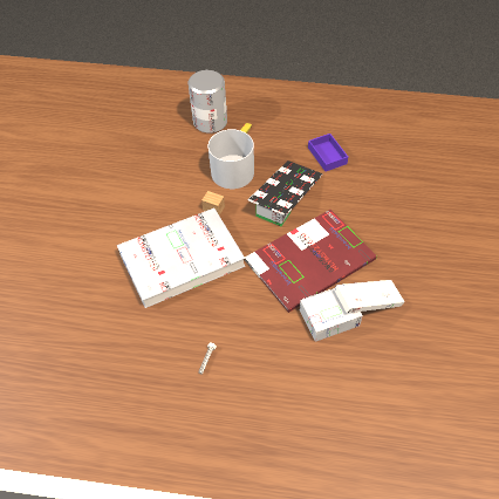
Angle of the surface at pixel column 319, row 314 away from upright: 90°
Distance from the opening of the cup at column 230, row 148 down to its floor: 6.8 centimetres
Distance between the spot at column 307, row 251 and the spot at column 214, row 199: 20.5 centimetres
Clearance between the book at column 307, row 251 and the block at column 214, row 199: 11.6 centimetres
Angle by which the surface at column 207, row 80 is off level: 0°
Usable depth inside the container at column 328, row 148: 1.8 centimetres
